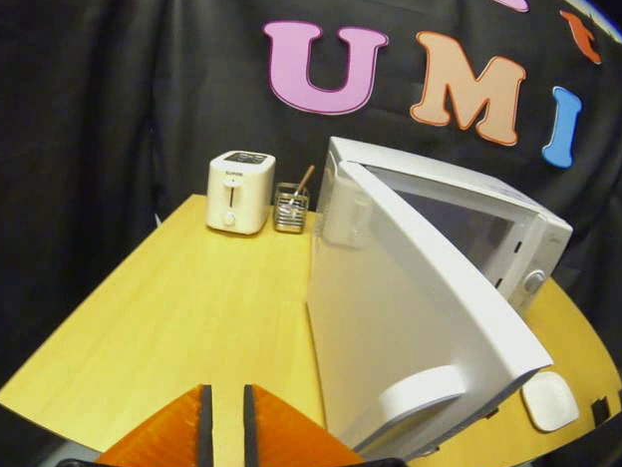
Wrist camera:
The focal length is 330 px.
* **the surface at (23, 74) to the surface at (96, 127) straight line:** 10.0 inches
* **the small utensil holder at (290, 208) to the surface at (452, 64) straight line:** 24.4 inches
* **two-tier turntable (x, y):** no two-tier turntable visible
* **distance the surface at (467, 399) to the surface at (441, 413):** 0.8 inches
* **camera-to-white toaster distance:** 23.8 inches
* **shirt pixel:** shirt not visible
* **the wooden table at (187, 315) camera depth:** 15.8 inches
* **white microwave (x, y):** (485, 225)
